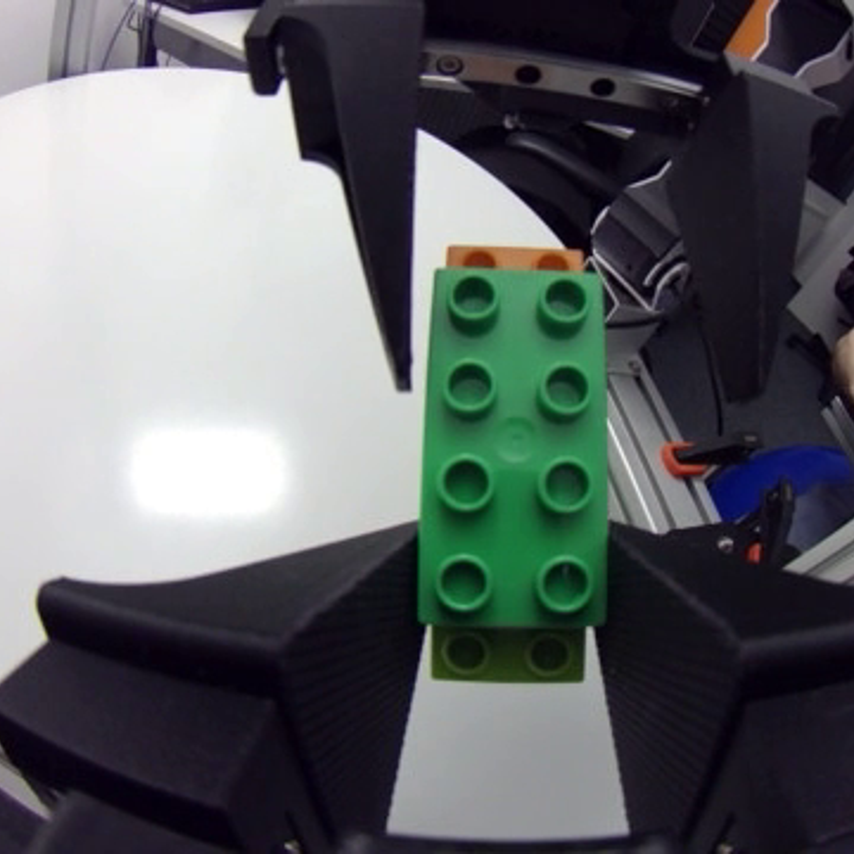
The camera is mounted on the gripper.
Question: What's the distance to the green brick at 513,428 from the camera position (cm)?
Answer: The estimated depth of the green brick at 513,428 from the camera is 9.2 cm.

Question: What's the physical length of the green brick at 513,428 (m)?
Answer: Tip to tip, the green brick at 513,428 measures about 0.064 m.

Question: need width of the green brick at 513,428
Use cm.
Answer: Measured across, the green brick at 513,428 comes to 3.1 cm.

